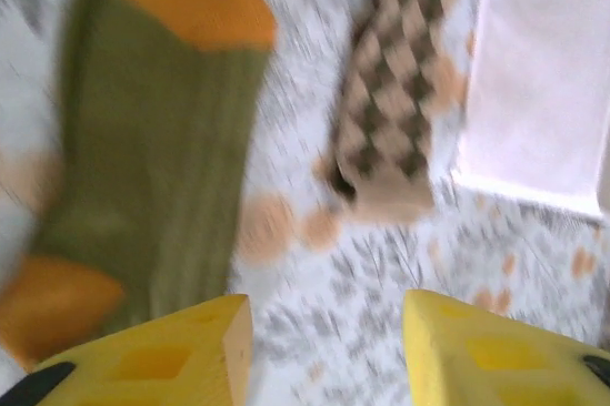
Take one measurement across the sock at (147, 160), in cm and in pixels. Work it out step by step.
True span ≈ 8.3 cm
Edges: (63, 137), (240, 186)
Span in pixels = √((240 - 63)² + (186 - 137)²) = 184 px
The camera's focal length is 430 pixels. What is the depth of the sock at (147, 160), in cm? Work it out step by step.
Depth = focal length · true span / span in pixels = 430 · 8.3 / 184 = 19.4 cm
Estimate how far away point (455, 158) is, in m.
0.343
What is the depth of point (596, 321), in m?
0.601
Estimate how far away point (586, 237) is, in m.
0.538
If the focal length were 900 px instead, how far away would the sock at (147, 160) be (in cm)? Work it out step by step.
Depth = focal length · true span / span in pixels = 900 · 8.3 / 184 = 40.6 cm
